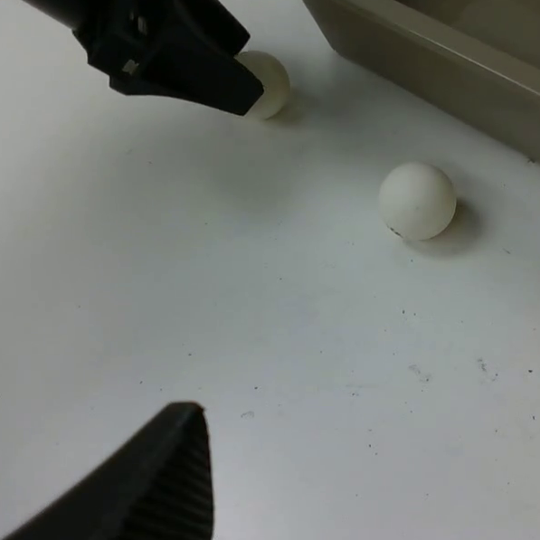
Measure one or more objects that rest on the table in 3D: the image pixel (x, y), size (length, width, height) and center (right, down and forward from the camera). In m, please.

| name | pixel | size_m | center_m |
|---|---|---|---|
| white ball | [417, 201] | [0.038, 0.028, 0.039] | [0.076, -0.030, 0.413] |

